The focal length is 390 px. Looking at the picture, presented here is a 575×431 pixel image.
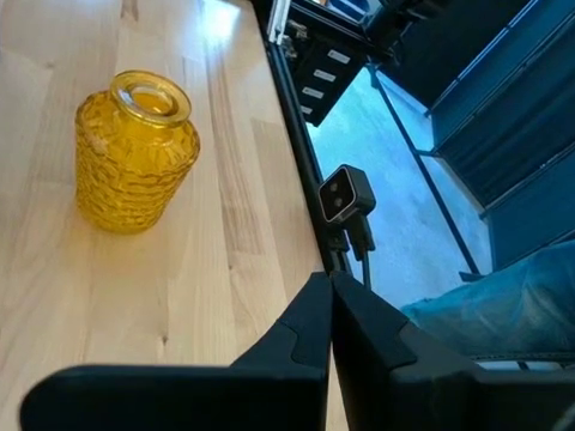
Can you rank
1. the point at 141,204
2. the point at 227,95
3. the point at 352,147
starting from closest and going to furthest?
the point at 141,204 → the point at 227,95 → the point at 352,147

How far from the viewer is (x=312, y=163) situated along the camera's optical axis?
0.434m

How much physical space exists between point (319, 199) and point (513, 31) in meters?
2.820

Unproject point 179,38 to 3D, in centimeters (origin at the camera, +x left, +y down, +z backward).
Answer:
(12.8, -20.9, -45.9)

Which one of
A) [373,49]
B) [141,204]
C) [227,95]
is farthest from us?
[373,49]

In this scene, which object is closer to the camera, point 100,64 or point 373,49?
point 100,64

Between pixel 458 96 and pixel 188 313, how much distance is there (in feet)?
9.905

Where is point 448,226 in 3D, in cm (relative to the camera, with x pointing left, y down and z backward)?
(-91.0, 6.5, -218.1)

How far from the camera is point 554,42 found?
83.92 inches

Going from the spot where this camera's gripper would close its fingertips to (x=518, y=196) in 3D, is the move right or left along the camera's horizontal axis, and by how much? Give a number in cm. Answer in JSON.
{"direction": "right", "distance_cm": 135.3}

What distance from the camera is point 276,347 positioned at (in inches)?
2.48

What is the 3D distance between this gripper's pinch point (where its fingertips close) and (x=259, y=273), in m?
0.208

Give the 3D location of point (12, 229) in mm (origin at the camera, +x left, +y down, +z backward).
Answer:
(171, 9, -240)

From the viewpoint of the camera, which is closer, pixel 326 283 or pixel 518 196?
pixel 326 283

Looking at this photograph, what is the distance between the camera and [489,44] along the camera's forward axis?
2672 mm

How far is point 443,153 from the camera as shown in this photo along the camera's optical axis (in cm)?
270.1

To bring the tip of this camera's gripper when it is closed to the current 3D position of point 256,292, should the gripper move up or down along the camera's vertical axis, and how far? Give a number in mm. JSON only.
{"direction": "down", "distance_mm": 40}

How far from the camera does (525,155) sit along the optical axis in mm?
2279

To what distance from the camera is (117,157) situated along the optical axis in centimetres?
22.3

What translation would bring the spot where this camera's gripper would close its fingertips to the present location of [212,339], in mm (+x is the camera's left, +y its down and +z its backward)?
(62, 63, -152)

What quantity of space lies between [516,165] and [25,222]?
8.562 ft

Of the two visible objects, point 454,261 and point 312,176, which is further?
point 454,261

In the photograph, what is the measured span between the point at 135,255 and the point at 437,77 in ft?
10.205

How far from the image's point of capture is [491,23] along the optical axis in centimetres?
257.2

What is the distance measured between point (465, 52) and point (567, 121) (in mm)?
955

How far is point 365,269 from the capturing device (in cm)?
34.4

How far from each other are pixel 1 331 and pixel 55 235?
66mm
